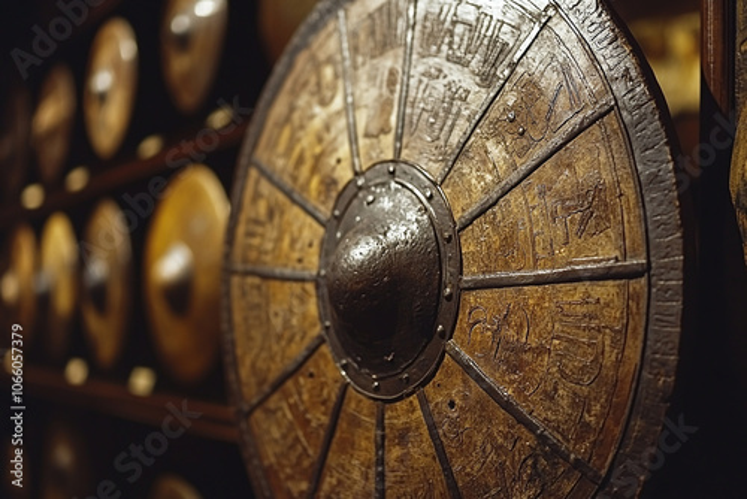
What distance separates pixel (484,15) from the camera? (Unit: inches)
39.0
What depth would a depth sensor at the camera report for the domed metal center seen at (389,278)? (Unit: inches)
40.0
Distance between pixel (519,130) and the domed metal center seen at (389,278) please
(Unit: inches)
6.7
Estimate how far pixel (257,75) lies from pixel (484,15) in the physical scene. (Unit: inches)
19.4
For my depth test, please say which of pixel (194,335) and pixel (519,130) is the farther object.
pixel (194,335)
Checking: how far is pixel (257,75) from my camera right now? (Unit: inches)
56.1
